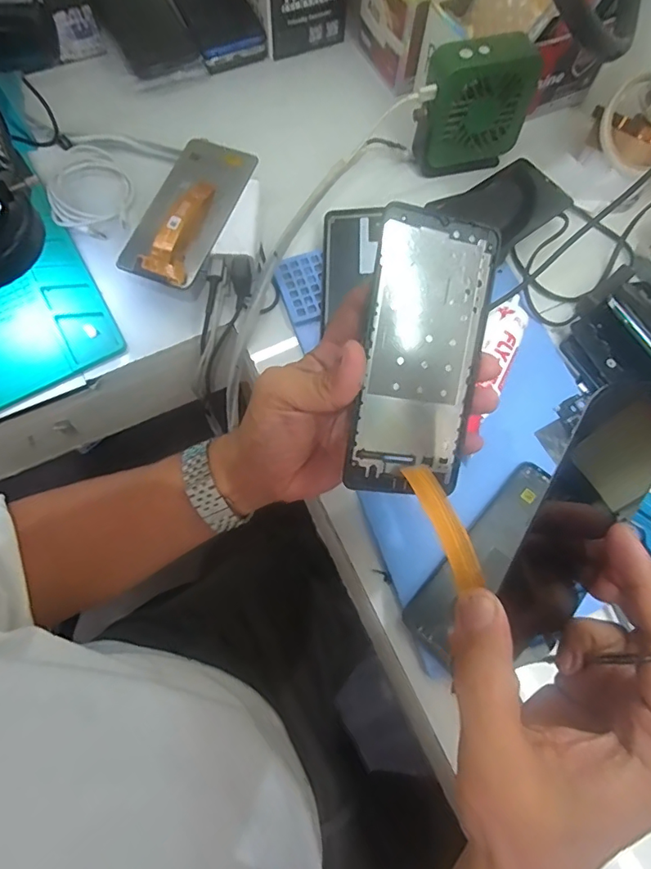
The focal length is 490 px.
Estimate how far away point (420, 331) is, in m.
0.29
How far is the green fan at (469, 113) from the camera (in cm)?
48.1
